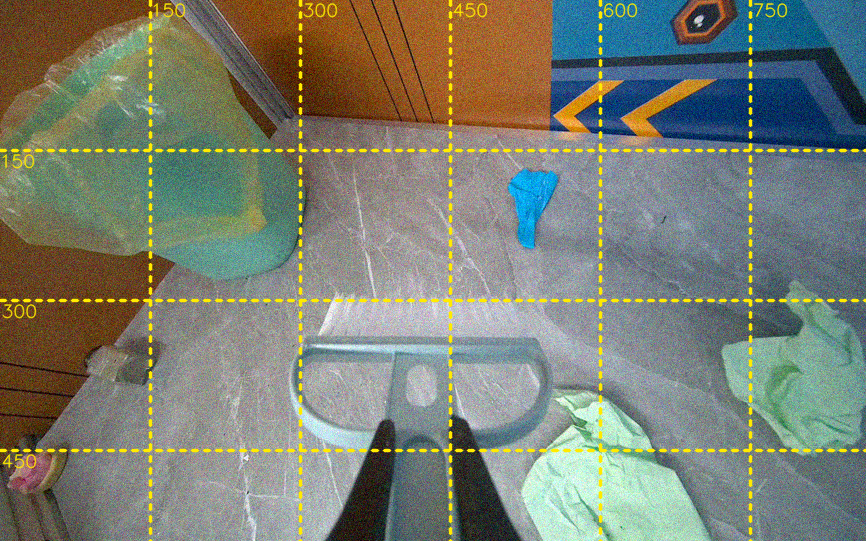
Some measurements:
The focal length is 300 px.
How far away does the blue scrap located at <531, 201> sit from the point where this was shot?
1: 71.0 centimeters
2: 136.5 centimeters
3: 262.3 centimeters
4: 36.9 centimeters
4
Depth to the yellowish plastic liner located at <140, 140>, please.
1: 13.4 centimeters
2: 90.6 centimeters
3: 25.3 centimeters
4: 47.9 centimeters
3
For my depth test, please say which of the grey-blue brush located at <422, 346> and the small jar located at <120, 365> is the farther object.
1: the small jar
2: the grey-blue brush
1
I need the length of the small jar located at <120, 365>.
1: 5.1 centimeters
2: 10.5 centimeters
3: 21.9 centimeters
2
